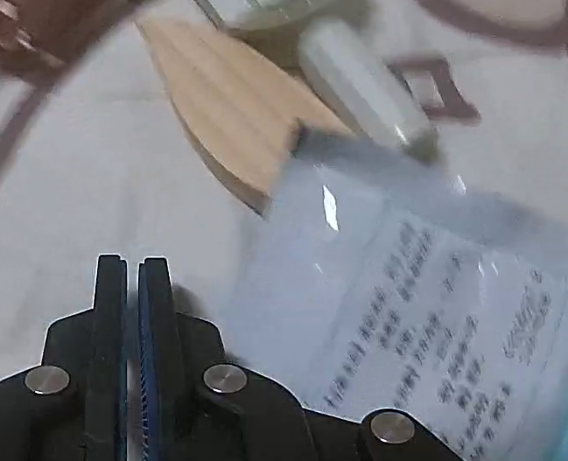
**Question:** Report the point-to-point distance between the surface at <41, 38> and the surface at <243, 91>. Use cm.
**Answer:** Looks like 8 cm.

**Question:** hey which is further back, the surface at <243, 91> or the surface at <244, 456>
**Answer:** The surface at <243, 91> is the farther one.

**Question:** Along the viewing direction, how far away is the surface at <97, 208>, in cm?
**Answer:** Depth: 14 cm.

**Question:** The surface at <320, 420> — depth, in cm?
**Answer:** About 8 cm from the camera.

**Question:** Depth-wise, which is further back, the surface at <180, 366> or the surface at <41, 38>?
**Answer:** The farther one is the surface at <41, 38>.

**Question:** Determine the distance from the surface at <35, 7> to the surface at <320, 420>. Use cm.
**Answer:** 15 cm

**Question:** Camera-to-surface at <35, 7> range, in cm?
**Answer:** 15 cm from the camera.

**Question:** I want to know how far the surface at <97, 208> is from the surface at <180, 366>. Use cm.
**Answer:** About 7 cm.

